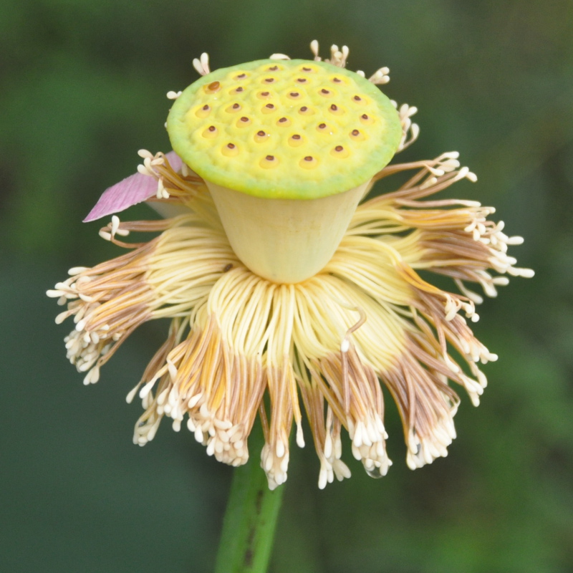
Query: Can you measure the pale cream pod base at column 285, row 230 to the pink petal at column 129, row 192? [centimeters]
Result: 3.3 centimetres
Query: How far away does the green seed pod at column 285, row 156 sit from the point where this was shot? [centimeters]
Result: 18.7 centimetres
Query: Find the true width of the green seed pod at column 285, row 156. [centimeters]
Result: 4.1 centimetres
